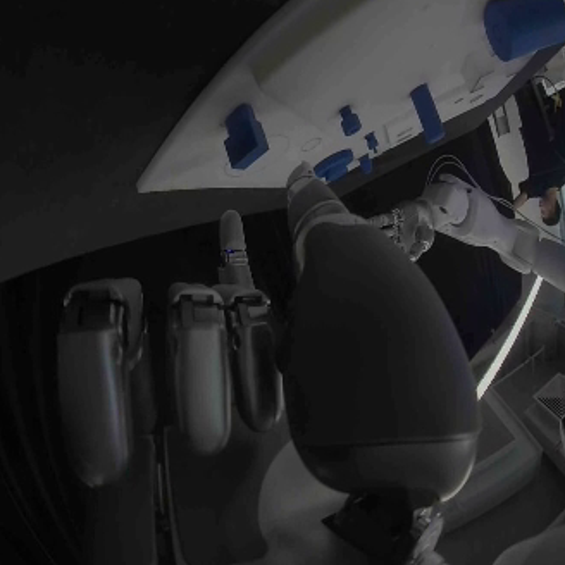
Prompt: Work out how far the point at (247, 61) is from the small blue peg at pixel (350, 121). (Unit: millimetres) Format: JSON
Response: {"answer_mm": 78}

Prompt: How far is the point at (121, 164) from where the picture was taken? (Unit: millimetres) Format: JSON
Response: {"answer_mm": 114}

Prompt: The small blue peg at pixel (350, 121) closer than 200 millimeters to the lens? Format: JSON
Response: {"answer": true}

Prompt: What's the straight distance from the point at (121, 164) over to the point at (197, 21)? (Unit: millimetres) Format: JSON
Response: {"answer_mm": 89}

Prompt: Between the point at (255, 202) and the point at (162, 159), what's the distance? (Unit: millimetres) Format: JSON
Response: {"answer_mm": 250}

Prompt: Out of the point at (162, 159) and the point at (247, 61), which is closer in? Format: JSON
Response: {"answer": "point at (247, 61)"}

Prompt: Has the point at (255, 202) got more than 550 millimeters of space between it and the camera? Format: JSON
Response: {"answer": false}

